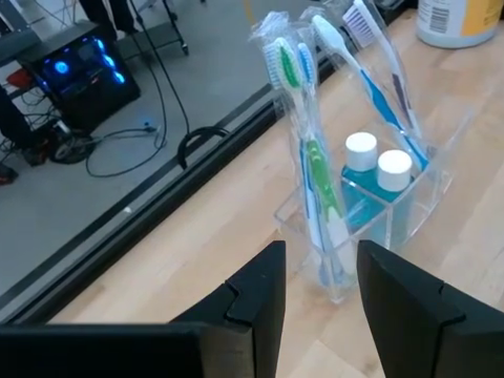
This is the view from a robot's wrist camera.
> Looking at this frame, how far are the fingertips from the cup located at 391,210?
Roughly 13.8 cm.
